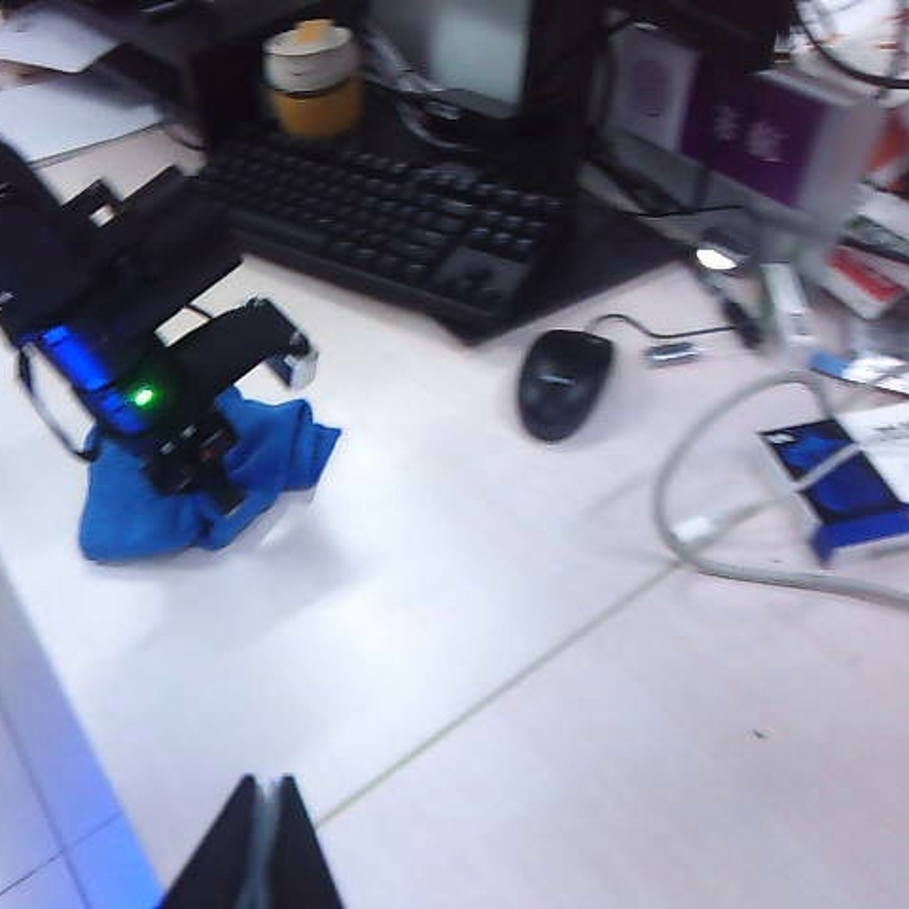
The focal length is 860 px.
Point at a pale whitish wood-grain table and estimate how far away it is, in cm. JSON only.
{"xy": [487, 627], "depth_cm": 51.0}
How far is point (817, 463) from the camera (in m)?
0.539
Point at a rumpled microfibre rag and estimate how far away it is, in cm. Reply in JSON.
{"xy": [142, 516], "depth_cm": 55.4}
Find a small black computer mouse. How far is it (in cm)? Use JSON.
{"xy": [563, 379], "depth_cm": 59.9}
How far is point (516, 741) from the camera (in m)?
0.462
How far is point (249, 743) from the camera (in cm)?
47.6
